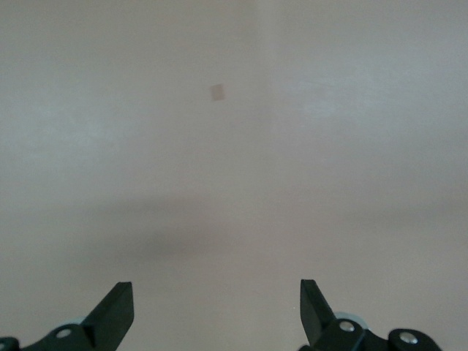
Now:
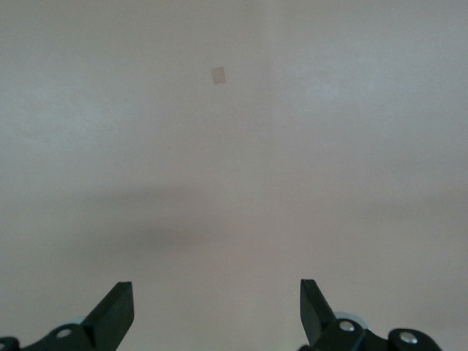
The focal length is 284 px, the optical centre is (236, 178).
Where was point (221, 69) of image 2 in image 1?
[220, 86]
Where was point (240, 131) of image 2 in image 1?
[238, 147]
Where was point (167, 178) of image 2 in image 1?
[166, 192]
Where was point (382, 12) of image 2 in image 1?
[376, 31]
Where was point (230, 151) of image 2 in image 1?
[229, 166]
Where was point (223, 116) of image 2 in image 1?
[222, 132]
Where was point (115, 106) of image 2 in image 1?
[117, 122]
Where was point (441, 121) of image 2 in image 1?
[437, 136]
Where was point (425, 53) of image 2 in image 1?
[420, 70]
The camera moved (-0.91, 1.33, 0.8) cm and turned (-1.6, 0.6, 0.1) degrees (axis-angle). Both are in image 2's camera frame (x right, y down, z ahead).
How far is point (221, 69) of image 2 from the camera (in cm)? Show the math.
Match in image 1: (220, 86)
Lens distortion: small
Without the rotation = (220, 86) rotated by (1.6, -0.6, -0.1) degrees = (217, 77)
Disparity in y = 77 − 69 = 8 px, too small to triangulate
Estimated depth ≈ 52.9 cm
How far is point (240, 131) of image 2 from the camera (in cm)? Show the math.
Match in image 1: (238, 147)
Lens distortion: small
Without the rotation = (238, 147) rotated by (1.6, -0.6, -0.1) degrees = (235, 139)
Disparity in y = 139 − 131 = 8 px, too small to triangulate
Estimated depth ≈ 54.8 cm
